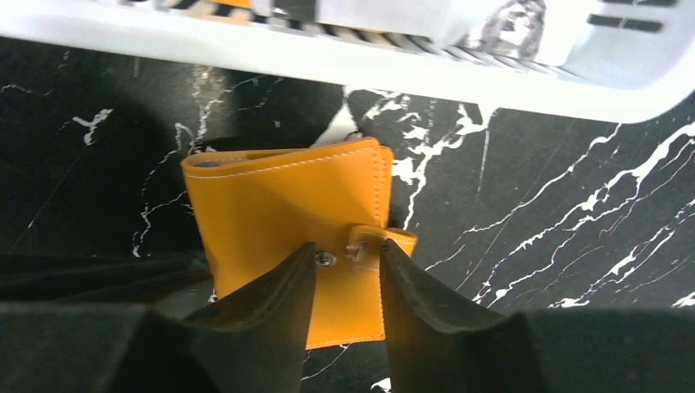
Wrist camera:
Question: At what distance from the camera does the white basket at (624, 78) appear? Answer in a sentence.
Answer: The white basket at (624, 78) appears at a camera distance of 111 mm.

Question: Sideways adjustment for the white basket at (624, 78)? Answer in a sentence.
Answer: With respect to the gripper tips, the lateral displacement of the white basket at (624, 78) is 89 mm to the right.

